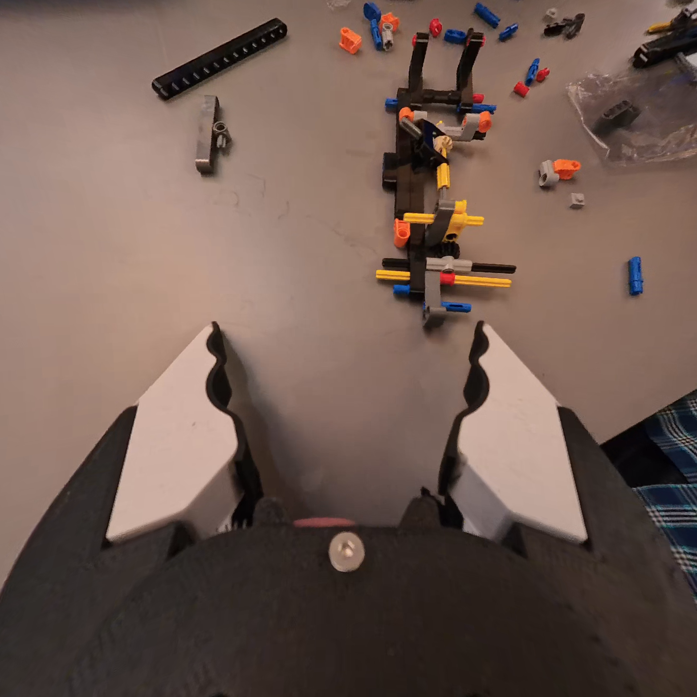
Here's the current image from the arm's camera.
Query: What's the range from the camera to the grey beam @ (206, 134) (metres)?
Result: Around 0.170 m
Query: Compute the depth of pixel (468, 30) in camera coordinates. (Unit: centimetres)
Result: Around 20.7 cm
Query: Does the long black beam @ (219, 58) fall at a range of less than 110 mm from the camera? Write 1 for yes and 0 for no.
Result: 0
